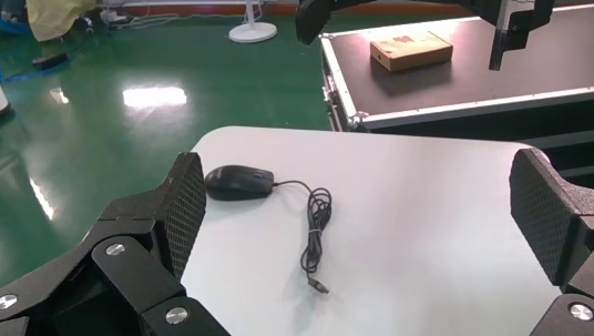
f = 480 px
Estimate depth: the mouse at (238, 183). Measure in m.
0.712m

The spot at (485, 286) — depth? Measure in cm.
53.9cm

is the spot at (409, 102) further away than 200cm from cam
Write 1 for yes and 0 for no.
0

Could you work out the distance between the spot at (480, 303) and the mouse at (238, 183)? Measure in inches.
14.3in

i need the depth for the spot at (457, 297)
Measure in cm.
53.3cm

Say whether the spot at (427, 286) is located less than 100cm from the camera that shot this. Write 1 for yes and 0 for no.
1

